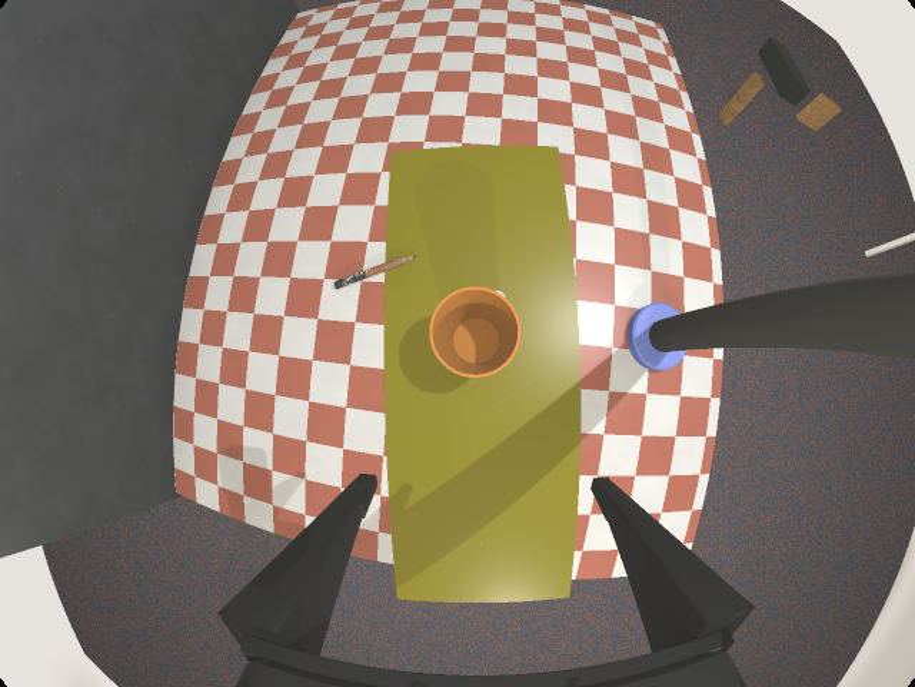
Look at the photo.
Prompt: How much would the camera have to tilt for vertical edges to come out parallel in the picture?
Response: approximately 84 degrees

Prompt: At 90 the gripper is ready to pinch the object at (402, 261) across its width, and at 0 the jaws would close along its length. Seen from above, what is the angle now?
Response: approximately 19 degrees

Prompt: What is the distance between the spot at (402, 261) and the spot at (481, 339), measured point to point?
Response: approximately 0.144 meters

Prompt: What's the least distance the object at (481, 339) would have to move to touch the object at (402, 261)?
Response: approximately 0.102 meters

